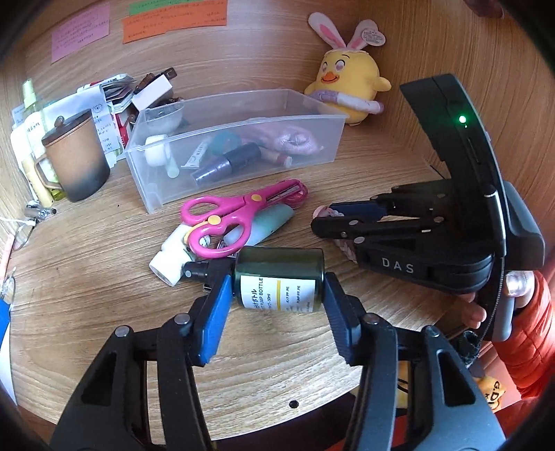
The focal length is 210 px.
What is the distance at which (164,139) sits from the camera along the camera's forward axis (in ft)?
0.53

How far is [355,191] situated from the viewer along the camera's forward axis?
0.25 meters

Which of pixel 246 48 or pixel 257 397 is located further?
pixel 246 48

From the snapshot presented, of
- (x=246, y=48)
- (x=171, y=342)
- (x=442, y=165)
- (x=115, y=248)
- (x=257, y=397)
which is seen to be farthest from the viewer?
(x=246, y=48)

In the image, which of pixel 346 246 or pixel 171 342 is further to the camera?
pixel 346 246

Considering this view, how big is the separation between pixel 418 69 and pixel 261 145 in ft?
1.21

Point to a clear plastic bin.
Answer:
(239, 115)

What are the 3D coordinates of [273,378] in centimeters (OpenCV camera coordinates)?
(-0.2, 9.8, 10.9)

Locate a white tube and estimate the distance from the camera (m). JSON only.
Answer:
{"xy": [170, 256], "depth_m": 0.136}

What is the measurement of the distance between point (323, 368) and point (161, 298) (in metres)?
0.13

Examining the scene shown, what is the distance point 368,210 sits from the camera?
0.17 meters

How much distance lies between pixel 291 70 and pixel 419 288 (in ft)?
1.61

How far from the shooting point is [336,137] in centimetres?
25.8

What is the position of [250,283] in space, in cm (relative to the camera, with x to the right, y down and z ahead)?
(-1.5, 3.3, 11.5)

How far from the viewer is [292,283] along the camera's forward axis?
0.11 metres

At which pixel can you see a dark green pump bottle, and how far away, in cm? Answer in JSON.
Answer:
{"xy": [279, 279], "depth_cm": 11.4}

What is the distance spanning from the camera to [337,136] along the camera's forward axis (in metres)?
0.26

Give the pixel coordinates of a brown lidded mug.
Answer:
(74,160)

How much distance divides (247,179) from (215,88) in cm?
28.1

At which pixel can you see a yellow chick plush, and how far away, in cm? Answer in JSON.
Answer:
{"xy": [347, 83], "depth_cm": 32.5}

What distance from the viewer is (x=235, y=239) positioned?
0.15m

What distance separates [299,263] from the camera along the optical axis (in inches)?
4.62
